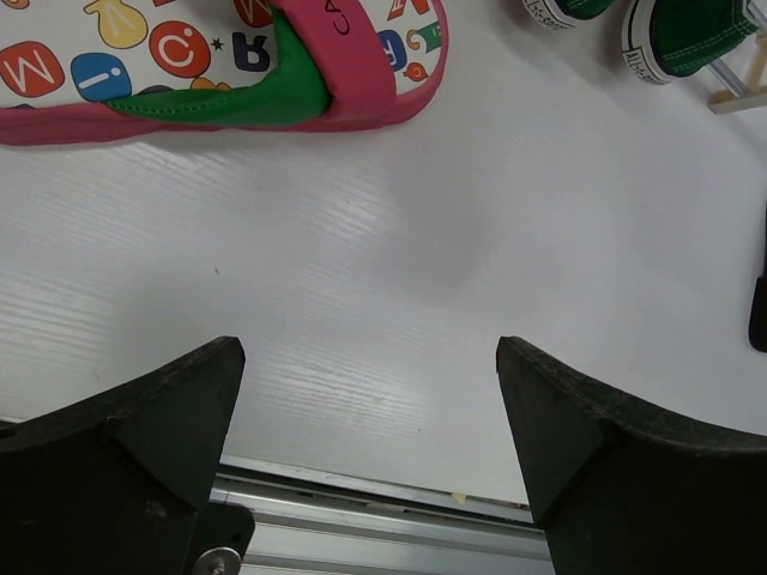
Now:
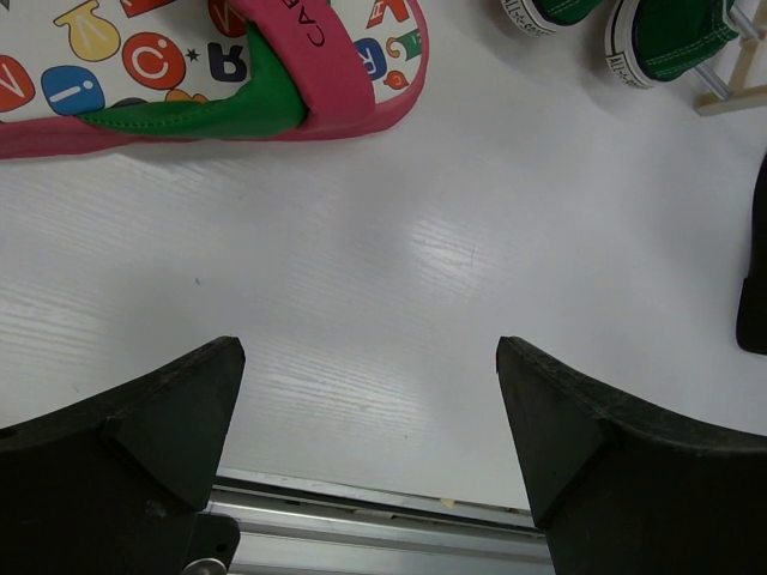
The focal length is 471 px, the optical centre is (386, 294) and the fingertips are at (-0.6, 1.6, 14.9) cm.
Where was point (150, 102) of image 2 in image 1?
[176, 90]
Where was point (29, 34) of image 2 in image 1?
[60, 21]
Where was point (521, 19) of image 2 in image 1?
[540, 13]
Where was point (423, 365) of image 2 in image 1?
[437, 359]
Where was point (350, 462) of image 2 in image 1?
[363, 455]
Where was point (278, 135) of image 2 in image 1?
[300, 125]
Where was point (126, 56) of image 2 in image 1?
[153, 44]
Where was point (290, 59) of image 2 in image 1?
[315, 46]
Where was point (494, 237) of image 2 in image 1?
[509, 232]
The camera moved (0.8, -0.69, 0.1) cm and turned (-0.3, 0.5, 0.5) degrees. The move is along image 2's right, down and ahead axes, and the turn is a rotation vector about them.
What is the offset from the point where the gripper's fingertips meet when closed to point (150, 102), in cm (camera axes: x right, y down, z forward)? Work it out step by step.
Same point in image 1: (176, 90)
Lens distortion: small
With the camera's turn undone = (176, 90) rotated by (0.3, -0.5, -0.5) degrees = (169, 88)
Disparity in x = 169 − 150 = 19 px
Pixels from centre = 169 − 386 = -217 px
Depth = (focal length × move right − pixels from centre × move ahead) / disparity = (471 × 0.8 − (-217) × 0.1) / 19 = (376.8 − (-21.7)) / 19 = 398.5 / 19 = 21.0 cm
Right of the camera ≈ -10.7 cm
Down from the camera ≈ -8.7 cm
Offset = (right, down, depth) − fingertips = (-10.7, -8.7, 21.0) − (-0.6, 1.6, 14.9) = (-10.1, -10.3, 6.1) cm
Between the fingers? no
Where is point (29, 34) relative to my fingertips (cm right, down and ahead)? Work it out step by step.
Same point in image 1: (60, 21)
Lens distortion: small
With the camera's turn undone = (60, 21) rotated by (0.3, -0.5, -0.5) degrees = (50, 19)
Disparity in x = 50 − 29 = 21 px
Pixels from centre = 50 − 386 = -336 px
Depth = (focal length × move right − pixels from centre × move ahead) / disparity = (471 × 0.8 − (-336) × 0.1) / 21 = (376.8 − (-33.6)) / 21 = 410.4 / 21 = 19.5 cm
Right of the camera ≈ -15.0 cm
Down from the camera ≈ -10.9 cm
Offset = (right, down, depth) − fingertips = (-15.0, -10.9, 19.5) − (-0.6, 1.6, 14.9) = (-14.4, -12.5, 4.6) cm
Between the fingers? no
